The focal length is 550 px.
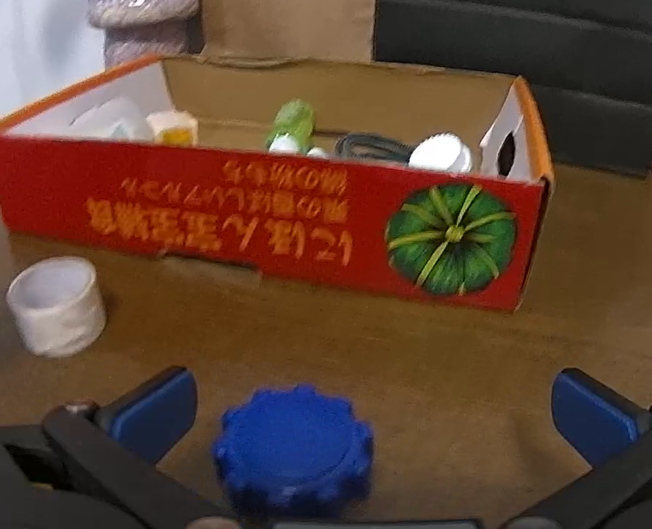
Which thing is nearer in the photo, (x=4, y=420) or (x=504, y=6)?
(x=4, y=420)

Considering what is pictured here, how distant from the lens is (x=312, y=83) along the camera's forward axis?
0.450 metres

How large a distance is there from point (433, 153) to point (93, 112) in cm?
23.2

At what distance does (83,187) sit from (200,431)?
0.533 feet

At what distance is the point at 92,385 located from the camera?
0.702 ft

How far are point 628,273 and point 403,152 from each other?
0.177 meters

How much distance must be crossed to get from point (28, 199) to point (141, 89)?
18.6cm

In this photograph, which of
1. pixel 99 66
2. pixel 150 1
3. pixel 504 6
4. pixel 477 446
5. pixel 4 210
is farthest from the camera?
pixel 99 66

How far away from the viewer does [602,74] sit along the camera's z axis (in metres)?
0.389

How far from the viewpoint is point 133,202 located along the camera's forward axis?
0.913 feet

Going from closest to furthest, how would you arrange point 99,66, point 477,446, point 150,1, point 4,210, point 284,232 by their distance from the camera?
point 477,446 → point 284,232 → point 4,210 → point 150,1 → point 99,66

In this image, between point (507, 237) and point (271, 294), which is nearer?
point (507, 237)

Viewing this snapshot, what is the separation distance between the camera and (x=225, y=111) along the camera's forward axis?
0.486m

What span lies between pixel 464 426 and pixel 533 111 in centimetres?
20.7

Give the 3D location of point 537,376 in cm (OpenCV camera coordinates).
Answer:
(9.0, 4.9, 21.8)

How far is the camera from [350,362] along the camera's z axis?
9.07 inches

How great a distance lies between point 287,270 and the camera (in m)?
0.276

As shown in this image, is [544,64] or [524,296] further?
[544,64]

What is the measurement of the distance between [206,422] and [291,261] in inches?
3.92

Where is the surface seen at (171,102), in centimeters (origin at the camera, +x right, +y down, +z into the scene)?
(-15.0, -15.2, 49.2)

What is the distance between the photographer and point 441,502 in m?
0.168

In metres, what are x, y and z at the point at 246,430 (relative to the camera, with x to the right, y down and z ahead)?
(-0.027, 0.054, 0.172)

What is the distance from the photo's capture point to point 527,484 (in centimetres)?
17.2
